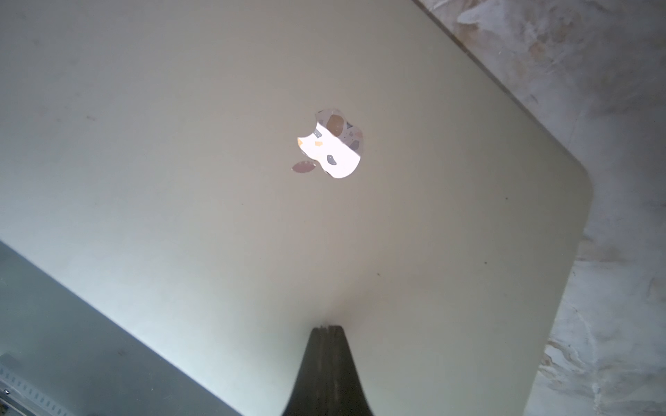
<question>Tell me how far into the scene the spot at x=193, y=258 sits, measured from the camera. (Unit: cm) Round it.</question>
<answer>9 cm</answer>
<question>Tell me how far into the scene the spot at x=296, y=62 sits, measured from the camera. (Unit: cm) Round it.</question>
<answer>11 cm</answer>
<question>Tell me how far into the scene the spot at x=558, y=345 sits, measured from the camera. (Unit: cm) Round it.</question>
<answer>21 cm</answer>
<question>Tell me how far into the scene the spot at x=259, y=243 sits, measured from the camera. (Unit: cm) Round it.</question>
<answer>10 cm</answer>
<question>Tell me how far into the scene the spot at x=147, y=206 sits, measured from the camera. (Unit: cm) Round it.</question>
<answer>9 cm</answer>
